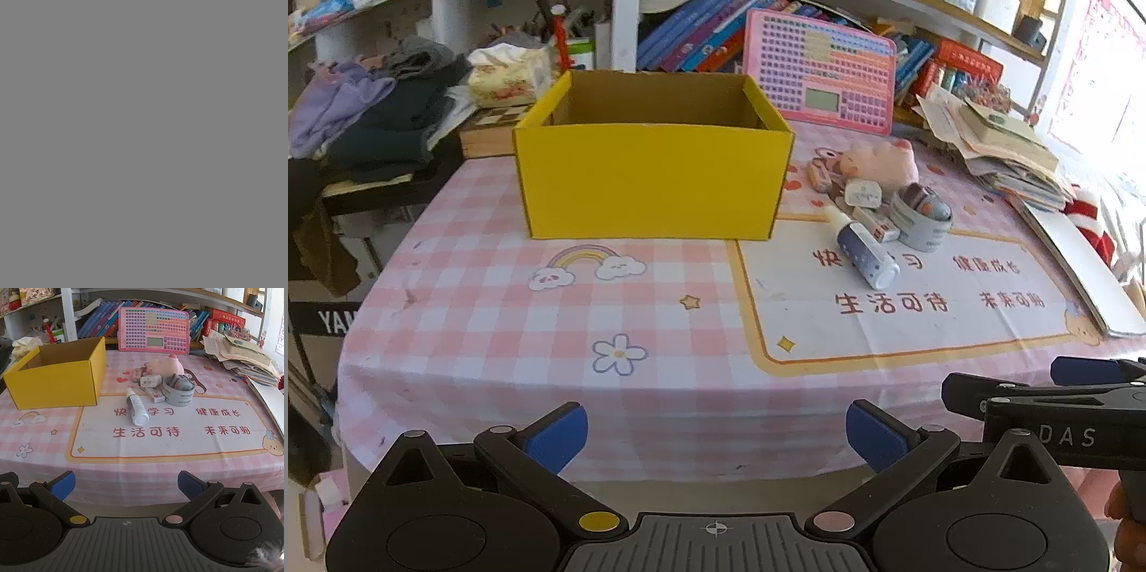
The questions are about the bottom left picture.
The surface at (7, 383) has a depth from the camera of 29.6 centimeters.
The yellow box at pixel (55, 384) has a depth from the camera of 32.3 centimeters.
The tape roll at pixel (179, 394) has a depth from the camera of 37.4 centimeters.
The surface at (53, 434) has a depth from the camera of 31.2 centimeters.
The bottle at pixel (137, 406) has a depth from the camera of 33.3 centimeters.
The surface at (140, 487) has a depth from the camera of 28.8 centimeters.
